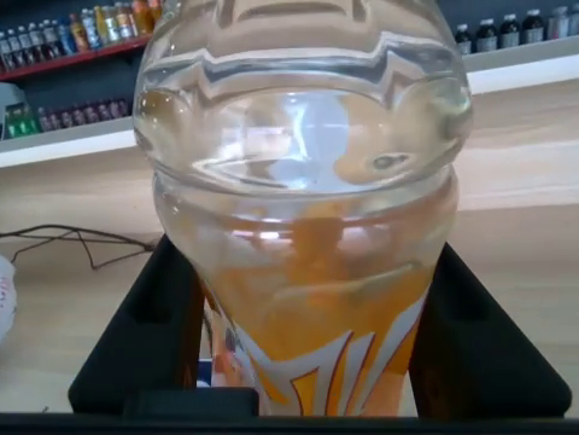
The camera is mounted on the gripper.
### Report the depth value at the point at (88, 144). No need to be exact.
18in

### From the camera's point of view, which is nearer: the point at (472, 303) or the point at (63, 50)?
the point at (472, 303)

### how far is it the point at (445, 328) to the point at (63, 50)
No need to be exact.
84in

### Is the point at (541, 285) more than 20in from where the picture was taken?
no

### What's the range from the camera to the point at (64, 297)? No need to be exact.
19in

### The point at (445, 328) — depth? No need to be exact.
3in

